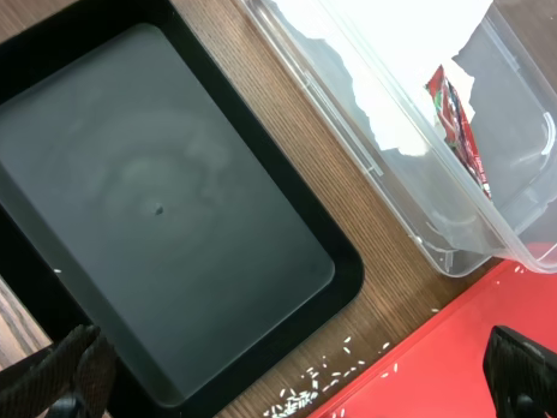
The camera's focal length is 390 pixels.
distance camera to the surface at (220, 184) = 12 in.
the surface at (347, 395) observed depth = 12 in.
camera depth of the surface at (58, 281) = 11 in.
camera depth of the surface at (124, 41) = 12 in.
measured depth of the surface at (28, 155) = 11 in.
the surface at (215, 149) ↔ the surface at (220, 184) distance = 1 in.
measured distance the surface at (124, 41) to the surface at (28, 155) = 4 in.
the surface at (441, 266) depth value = 12 in.
